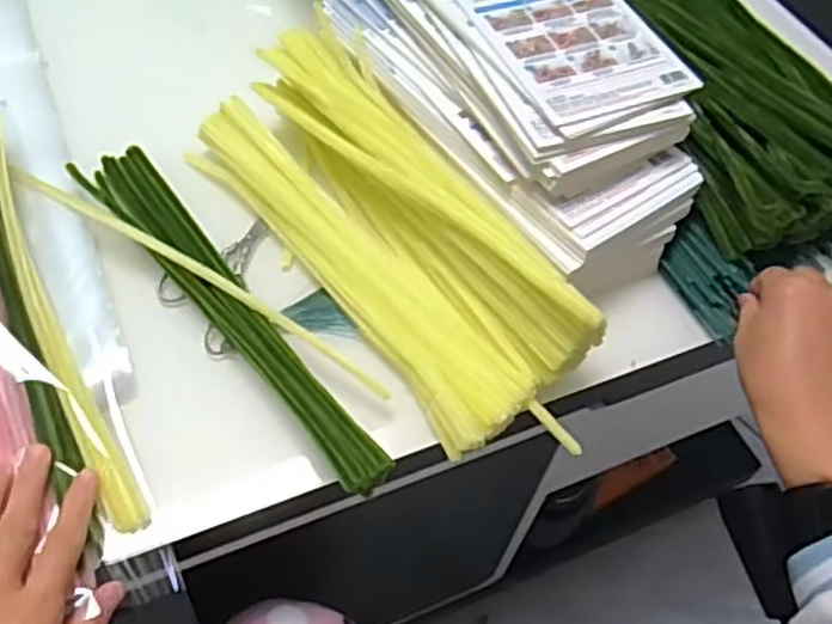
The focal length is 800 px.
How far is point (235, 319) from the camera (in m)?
0.473
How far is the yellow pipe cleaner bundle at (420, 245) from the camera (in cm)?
50.5
